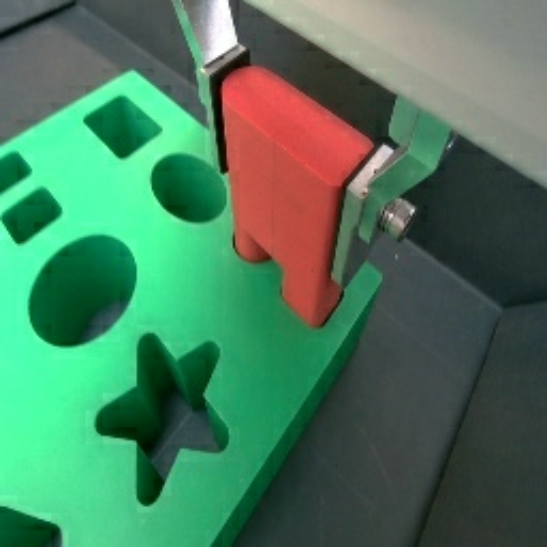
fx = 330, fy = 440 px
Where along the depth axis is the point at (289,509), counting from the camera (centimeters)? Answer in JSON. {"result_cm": 17.1}
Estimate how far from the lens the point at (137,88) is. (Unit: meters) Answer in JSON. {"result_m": 0.254}
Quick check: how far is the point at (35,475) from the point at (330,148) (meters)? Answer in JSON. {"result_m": 0.145}
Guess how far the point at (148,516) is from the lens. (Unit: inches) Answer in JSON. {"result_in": 4.9}
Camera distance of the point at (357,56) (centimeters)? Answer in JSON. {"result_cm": 7.7}
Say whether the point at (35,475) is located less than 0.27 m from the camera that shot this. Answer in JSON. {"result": true}
